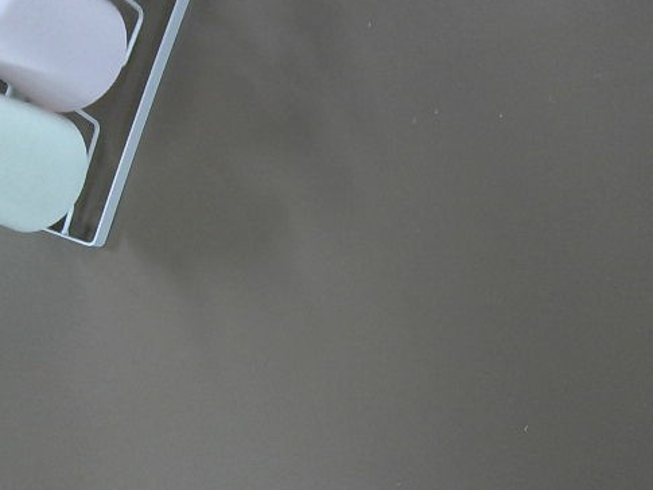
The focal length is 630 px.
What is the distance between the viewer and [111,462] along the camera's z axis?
443 mm

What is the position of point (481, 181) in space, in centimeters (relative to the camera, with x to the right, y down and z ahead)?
(10.2, -4.2, 41.7)

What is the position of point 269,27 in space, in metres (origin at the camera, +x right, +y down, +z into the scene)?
(-0.040, -0.153, 0.448)

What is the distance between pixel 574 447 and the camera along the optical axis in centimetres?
39.5

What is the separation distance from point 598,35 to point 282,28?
0.685ft

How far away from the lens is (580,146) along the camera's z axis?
40.8 cm

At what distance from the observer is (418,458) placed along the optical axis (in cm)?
40.9

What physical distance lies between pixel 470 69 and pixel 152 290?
0.875 feet

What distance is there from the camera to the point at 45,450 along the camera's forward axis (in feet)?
1.48

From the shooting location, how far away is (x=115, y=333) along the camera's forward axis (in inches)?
17.71

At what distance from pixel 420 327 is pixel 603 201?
0.14m

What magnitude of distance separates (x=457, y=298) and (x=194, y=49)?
0.26 metres

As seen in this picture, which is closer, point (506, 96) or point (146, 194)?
point (506, 96)

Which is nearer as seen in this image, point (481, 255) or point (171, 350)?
point (481, 255)

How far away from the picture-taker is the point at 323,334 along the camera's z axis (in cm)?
42.5

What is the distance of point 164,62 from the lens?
0.46m

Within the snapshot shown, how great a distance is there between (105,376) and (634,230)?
0.37 m

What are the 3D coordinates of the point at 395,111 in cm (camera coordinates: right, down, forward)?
(4.6, -9.0, 42.9)

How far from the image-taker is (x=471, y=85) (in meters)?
0.42

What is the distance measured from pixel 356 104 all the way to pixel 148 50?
0.16 meters

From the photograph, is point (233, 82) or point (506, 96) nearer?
point (506, 96)
